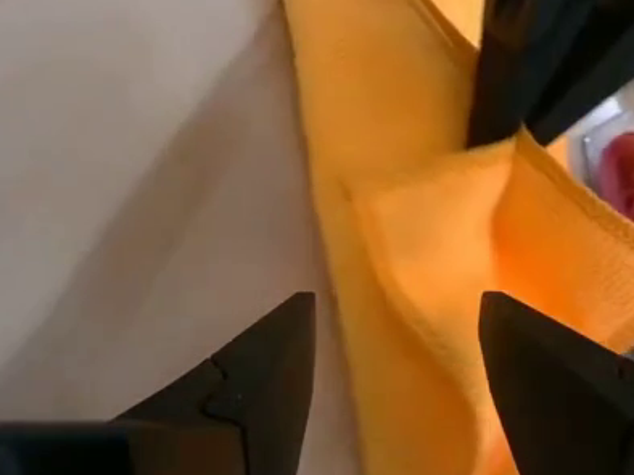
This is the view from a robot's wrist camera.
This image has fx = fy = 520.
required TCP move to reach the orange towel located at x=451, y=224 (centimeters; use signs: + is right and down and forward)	1.4, -0.7, 3.3
